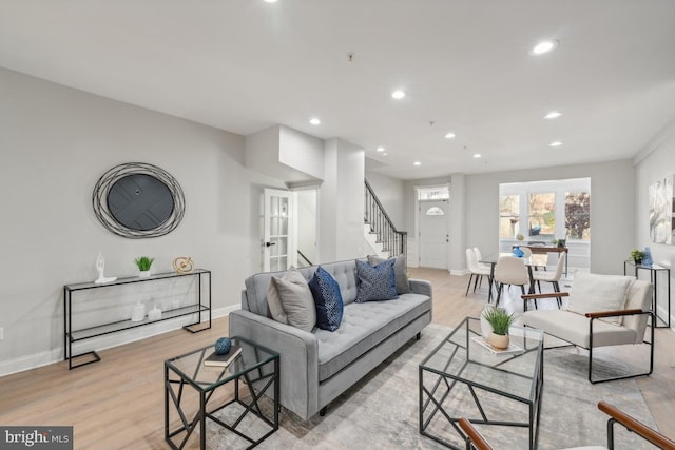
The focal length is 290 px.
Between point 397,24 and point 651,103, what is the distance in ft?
11.1

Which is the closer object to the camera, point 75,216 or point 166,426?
point 166,426

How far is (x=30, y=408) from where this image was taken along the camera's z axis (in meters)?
2.15

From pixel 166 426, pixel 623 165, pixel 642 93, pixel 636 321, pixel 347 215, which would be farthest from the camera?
pixel 623 165

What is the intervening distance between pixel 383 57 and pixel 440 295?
428cm

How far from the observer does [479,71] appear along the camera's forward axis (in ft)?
8.77

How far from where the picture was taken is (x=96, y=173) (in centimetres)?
315

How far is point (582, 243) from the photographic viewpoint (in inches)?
303

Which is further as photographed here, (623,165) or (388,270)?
(623,165)

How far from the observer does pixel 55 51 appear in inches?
93.8

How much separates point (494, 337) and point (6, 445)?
3.30m

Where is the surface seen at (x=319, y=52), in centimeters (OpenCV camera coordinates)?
(-15, -142, 240)

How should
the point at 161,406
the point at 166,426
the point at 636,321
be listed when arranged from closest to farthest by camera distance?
the point at 166,426 → the point at 161,406 → the point at 636,321

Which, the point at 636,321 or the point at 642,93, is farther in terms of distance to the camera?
the point at 642,93

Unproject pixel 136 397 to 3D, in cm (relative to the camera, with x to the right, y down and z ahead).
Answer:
(-157, 135, 228)

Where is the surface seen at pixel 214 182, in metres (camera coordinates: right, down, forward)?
(-1.76, -0.60, 4.18)

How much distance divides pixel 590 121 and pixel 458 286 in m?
3.63

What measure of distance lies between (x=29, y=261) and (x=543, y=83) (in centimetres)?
524

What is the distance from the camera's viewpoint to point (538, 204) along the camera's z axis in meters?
8.20

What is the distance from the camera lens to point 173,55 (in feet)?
8.00

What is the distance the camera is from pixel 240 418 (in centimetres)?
192

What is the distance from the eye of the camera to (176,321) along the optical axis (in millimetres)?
3770

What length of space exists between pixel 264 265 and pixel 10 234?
111 inches
